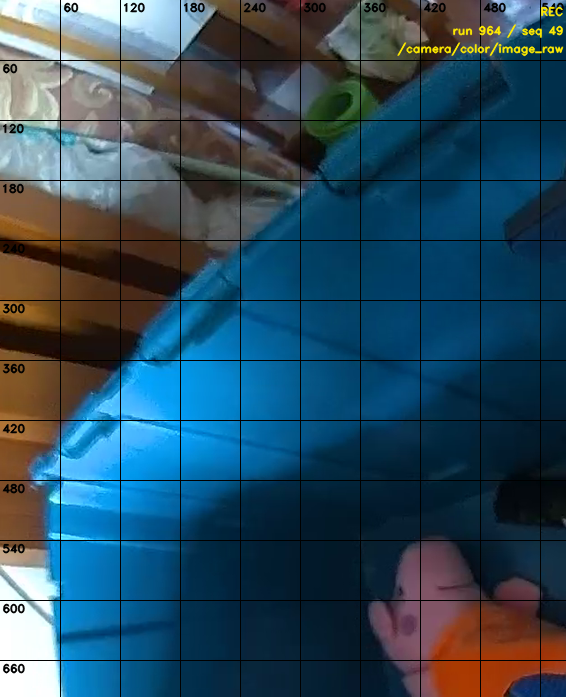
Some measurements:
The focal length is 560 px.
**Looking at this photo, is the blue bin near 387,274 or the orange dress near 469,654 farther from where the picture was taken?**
the orange dress

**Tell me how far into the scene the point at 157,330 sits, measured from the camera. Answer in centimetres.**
24.2 cm

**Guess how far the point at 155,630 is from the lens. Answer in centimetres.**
36.0 cm

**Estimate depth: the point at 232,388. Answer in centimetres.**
27.4 cm

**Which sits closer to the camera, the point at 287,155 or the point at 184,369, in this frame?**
the point at 184,369

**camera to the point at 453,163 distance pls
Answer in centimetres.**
16.2 cm

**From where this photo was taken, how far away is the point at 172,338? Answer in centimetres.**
24.0 cm

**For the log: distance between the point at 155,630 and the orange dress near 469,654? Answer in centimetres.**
22.3 cm

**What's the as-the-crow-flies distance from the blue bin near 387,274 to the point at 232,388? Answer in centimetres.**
10.3 cm

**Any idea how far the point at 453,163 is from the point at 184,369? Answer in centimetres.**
15.1 cm

